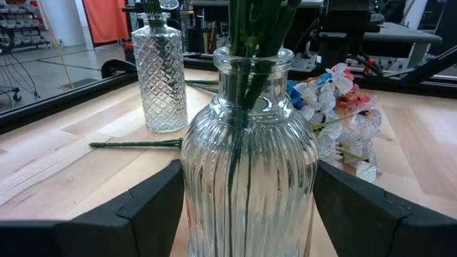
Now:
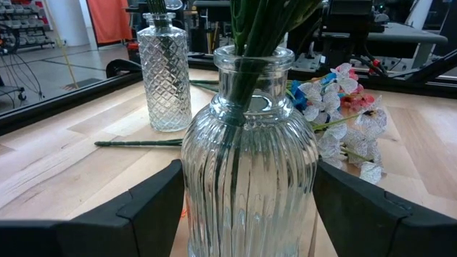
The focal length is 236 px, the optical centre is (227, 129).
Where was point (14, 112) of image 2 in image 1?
[8, 113]
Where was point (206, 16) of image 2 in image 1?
[202, 16]
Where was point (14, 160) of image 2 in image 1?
[7, 162]
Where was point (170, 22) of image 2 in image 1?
[164, 22]
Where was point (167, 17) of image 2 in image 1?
[162, 17]
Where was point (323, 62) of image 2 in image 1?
[319, 61]
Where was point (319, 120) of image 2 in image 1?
[315, 120]
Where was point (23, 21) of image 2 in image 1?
[18, 21]
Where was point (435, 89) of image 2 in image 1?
[430, 89]
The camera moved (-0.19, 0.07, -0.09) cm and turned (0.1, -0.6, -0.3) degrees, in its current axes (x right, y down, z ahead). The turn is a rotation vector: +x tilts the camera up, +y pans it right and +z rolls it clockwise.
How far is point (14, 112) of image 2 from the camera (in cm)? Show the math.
In image 1: (8, 113)
Lens distortion: small
Corrected for the turn = (8, 113) rotated by (-0.1, 0.6, 0.3) degrees = (13, 112)
Shift in x = 13 - 14 = -1 px, too small to triangulate
Estimated depth ≈ 29.5 cm
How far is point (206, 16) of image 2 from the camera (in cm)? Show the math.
In image 1: (202, 16)
Lens distortion: small
Corrected for the turn = (202, 16) rotated by (-0.1, 0.6, 0.3) degrees = (205, 17)
Shift in x = 205 - 206 = -1 px, too small to triangulate
Estimated depth ≈ 86.7 cm
